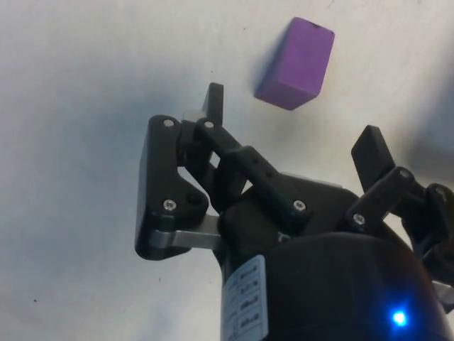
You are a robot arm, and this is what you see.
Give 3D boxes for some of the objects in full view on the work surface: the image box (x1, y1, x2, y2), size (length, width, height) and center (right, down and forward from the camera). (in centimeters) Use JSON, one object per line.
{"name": "purple block", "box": [255, 18, 335, 110], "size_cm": [5.5, 2.9, 3.1], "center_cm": [4.2, -6.1, 27.0]}

